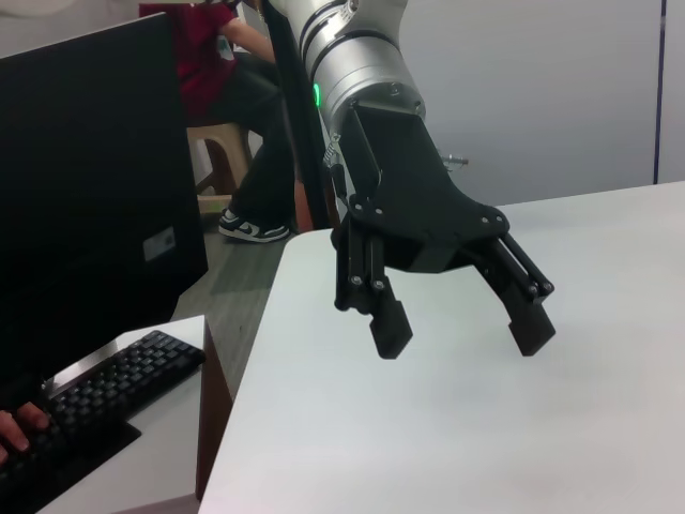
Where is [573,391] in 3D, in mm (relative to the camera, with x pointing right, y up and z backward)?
(147, -86, -430)

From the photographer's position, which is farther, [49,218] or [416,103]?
[49,218]

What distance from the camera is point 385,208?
316 millimetres

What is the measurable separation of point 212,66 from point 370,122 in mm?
1709

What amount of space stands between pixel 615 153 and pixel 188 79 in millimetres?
1496

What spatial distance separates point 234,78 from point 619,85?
1.518m

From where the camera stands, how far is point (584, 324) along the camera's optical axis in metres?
0.487

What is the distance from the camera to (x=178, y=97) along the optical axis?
78.2 cm

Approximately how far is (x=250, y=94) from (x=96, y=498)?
1.561m

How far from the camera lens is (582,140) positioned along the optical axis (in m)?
0.742

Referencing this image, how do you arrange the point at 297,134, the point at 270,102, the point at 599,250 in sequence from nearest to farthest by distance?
the point at 599,250
the point at 297,134
the point at 270,102

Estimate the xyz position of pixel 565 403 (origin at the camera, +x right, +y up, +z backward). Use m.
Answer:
(0.140, -0.092, -0.421)

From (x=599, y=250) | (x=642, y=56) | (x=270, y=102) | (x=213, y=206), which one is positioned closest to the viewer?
(x=599, y=250)

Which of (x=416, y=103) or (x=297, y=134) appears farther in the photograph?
(x=297, y=134)

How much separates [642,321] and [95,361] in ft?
2.362

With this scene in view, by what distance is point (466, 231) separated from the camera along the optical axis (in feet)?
1.059

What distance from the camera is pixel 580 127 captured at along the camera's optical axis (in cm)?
73.4

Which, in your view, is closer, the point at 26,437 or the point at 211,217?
the point at 26,437

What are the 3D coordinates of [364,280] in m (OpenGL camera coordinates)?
(0.007, -0.009, -0.297)

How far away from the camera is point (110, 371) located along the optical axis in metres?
0.865

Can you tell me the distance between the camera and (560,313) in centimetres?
50.6

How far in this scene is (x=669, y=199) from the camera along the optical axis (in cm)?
63.4

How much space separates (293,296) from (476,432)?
0.241 meters
